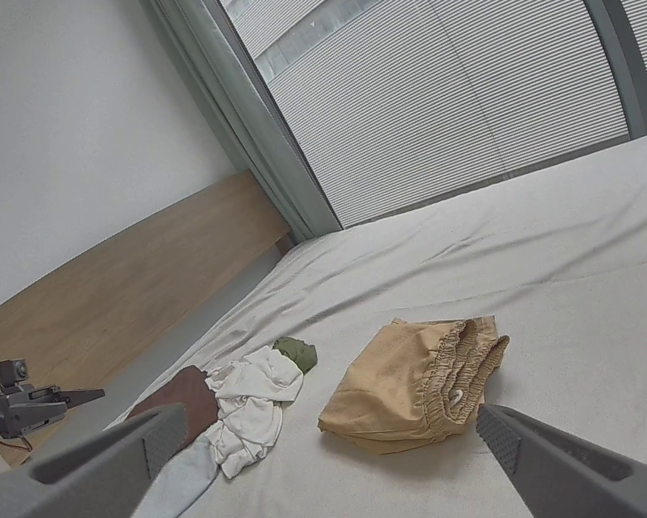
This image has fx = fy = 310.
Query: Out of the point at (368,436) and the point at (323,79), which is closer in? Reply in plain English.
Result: Between the point at (368,436) and the point at (323,79), the lens is nearest to the point at (368,436).
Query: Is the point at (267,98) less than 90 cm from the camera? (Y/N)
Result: N.
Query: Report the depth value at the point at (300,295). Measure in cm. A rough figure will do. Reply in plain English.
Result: From the lens, the point at (300,295) is about 99 cm away.
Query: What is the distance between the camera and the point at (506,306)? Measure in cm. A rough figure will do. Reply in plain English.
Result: From the lens, the point at (506,306) is about 48 cm away.
